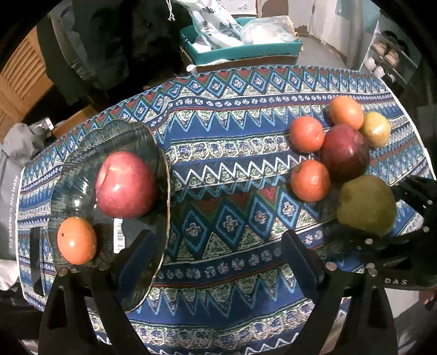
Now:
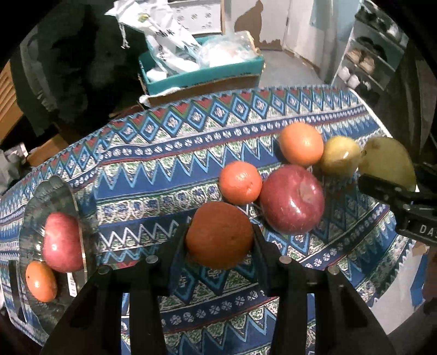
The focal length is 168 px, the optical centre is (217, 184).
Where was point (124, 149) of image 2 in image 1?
[196, 99]
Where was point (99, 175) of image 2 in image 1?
[171, 119]
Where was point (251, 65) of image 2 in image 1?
[291, 46]
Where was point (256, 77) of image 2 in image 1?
[295, 58]
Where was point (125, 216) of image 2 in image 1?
[203, 155]
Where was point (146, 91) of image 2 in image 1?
[192, 62]
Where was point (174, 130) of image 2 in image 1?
[240, 90]
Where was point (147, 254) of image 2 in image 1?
[228, 191]
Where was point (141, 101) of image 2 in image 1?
[188, 70]
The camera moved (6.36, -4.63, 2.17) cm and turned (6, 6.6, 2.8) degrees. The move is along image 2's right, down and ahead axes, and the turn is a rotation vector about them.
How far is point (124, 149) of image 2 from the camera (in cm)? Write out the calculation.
Match in image 1: (196, 99)
Lens distortion: too large to triangulate
Estimated depth ≈ 19.3 cm
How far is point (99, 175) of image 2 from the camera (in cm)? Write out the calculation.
Match in image 1: (171, 119)
Lens distortion: too large to triangulate
Estimated depth ≈ 17.2 cm
